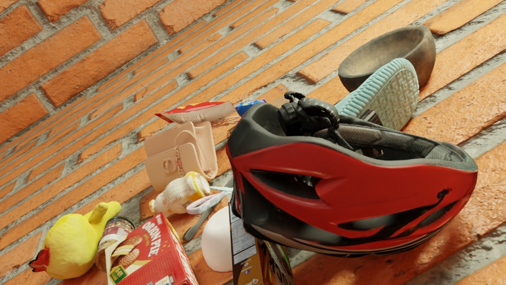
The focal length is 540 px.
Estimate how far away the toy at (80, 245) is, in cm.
99.0
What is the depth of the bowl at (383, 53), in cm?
91.4
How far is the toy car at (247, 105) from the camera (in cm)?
110.6
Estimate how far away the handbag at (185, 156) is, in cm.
107.3
